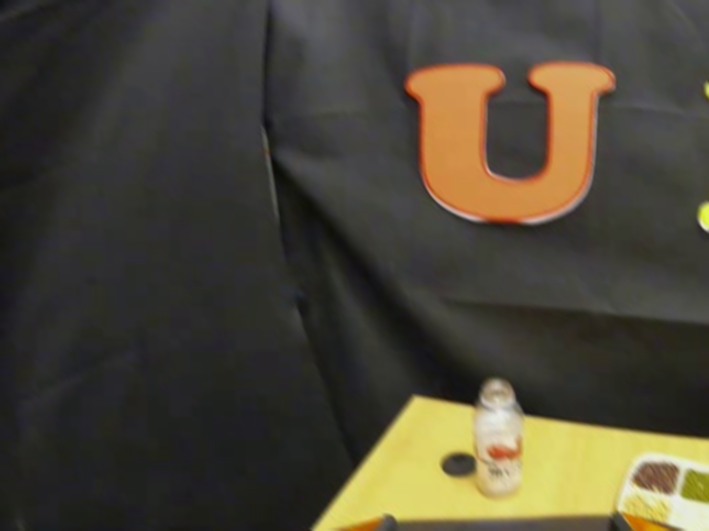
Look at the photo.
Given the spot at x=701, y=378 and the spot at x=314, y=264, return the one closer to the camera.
spot at x=701, y=378
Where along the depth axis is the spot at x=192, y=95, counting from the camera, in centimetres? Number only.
63.3
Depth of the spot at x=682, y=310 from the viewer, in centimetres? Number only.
52.4
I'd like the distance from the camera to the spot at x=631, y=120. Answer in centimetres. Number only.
51.4
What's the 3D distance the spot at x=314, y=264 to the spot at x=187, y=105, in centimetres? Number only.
40.9
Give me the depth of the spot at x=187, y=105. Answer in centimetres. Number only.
63.2
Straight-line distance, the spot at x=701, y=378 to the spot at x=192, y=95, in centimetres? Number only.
98.6
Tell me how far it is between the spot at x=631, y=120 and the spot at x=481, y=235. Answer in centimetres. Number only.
30.8
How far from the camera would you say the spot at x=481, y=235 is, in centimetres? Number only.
66.7
